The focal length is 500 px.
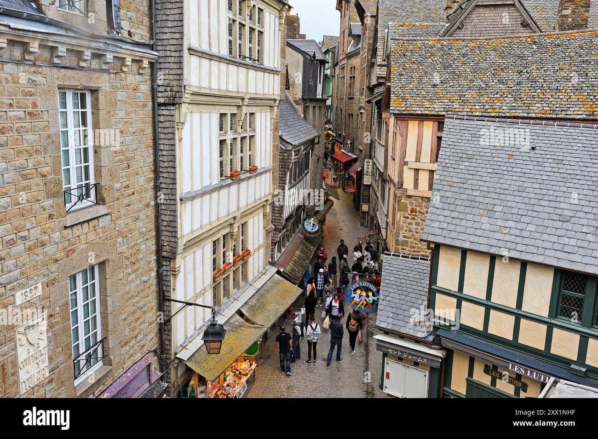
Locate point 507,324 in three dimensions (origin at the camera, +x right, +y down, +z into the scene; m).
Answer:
(3.43, 1.73, 8.25)

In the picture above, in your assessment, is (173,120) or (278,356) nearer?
(173,120)

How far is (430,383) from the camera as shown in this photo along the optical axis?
9453mm

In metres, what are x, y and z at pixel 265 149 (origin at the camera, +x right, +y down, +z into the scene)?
(-0.96, -1.97, 14.18)

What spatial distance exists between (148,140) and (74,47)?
2.40m

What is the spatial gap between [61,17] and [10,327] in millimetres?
3691

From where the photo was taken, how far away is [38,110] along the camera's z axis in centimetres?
578

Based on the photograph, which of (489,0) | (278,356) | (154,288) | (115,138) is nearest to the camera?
(115,138)

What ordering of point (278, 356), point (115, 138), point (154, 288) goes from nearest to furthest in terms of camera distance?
1. point (115, 138)
2. point (154, 288)
3. point (278, 356)

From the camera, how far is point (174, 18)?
27.9 feet

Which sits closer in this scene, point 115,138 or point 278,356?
point 115,138

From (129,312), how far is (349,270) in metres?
12.1

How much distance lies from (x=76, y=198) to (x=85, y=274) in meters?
1.12

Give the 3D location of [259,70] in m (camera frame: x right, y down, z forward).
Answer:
(-1.02, -3.83, 12.84)

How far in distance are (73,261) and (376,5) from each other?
28617 millimetres

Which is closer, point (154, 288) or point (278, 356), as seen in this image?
point (154, 288)

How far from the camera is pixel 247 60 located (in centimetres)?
1206

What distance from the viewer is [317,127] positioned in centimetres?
3469

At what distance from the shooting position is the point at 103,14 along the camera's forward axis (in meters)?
6.94

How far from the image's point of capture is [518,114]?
548 inches

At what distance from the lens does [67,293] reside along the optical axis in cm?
650

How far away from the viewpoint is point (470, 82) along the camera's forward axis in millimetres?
15039

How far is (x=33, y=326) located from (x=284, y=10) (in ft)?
36.9
